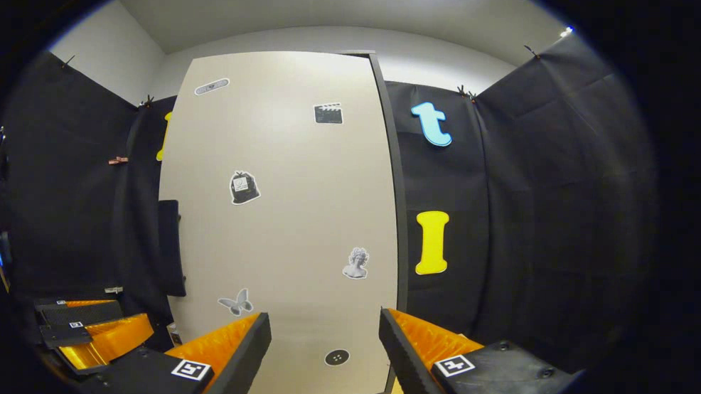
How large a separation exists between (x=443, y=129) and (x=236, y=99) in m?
0.939

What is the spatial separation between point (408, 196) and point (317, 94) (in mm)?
666

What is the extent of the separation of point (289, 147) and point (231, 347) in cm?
27.0

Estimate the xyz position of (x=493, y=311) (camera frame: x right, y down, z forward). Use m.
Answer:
(0.673, 0.557, 0.763)

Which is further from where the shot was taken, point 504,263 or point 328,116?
point 504,263

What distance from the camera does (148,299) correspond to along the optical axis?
1.973 feet

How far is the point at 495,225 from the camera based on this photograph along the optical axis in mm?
880

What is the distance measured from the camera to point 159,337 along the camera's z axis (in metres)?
0.564

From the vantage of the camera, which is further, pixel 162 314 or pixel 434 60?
pixel 434 60

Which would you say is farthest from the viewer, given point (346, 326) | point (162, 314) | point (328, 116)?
point (162, 314)

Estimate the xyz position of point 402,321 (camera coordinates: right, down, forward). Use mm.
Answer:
(36, 87, 121)

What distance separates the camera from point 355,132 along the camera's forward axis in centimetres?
32.1

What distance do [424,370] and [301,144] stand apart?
30.1 centimetres

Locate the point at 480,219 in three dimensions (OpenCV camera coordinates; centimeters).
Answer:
(59.6, 10.3, 91.1)

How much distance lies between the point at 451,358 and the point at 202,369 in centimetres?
10.6

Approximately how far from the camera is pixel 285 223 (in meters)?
0.275

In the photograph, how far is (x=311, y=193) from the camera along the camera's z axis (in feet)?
0.951

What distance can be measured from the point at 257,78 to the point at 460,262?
3.281ft

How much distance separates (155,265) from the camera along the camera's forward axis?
657mm

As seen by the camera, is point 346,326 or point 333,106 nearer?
point 346,326

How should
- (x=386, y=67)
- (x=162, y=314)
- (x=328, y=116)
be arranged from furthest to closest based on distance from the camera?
(x=386, y=67), (x=162, y=314), (x=328, y=116)

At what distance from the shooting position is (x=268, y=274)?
0.258 meters

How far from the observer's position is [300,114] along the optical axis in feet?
1.005
